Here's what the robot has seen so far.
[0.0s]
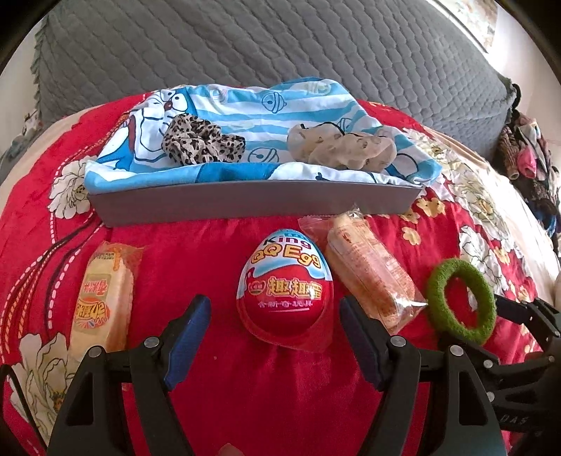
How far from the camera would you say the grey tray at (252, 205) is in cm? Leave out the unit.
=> 16.0
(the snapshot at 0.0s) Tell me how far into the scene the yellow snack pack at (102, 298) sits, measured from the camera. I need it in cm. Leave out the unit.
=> 9.3
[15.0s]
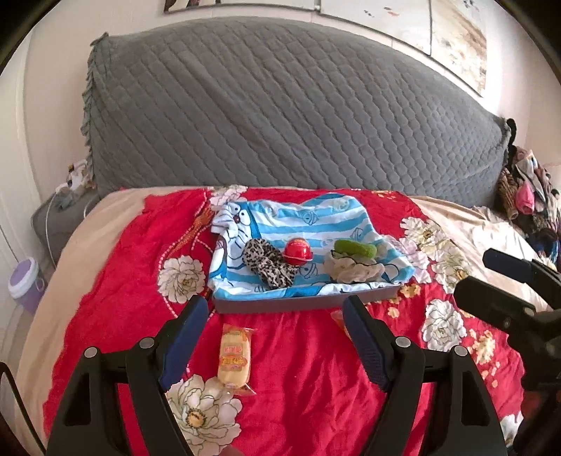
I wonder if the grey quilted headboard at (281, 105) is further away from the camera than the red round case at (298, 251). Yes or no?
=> Yes
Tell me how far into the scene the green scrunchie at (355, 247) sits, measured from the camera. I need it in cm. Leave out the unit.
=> 33.3
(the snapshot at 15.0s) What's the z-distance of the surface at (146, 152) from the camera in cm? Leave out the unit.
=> 54.4
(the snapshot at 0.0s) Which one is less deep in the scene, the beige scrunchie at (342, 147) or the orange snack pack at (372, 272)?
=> orange snack pack
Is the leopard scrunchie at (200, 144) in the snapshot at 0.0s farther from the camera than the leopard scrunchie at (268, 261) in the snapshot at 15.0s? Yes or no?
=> No
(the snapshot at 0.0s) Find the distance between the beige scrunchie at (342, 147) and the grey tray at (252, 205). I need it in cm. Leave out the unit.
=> 8.6
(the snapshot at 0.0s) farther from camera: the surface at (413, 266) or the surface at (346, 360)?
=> surface at (413, 266)
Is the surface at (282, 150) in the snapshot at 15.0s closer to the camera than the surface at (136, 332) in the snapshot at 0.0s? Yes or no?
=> No
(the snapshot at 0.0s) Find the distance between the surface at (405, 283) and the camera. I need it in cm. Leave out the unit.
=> 12.2
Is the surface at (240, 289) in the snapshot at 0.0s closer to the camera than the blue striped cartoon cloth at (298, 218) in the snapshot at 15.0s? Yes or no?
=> Yes
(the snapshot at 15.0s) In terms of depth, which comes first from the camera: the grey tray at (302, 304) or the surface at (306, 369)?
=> surface at (306, 369)
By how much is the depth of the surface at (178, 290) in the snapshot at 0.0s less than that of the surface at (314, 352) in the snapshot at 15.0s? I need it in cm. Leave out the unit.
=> 13.6
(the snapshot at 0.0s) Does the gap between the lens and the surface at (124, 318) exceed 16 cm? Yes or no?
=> No
